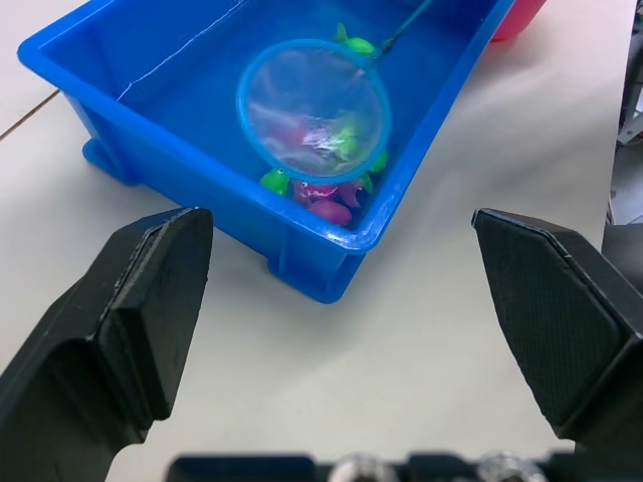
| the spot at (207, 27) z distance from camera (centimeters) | 27 |
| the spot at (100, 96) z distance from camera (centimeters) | 18 |
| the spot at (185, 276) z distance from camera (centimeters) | 8 |
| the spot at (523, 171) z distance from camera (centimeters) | 31 |
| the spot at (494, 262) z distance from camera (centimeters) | 9 |
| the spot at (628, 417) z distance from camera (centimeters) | 6 |
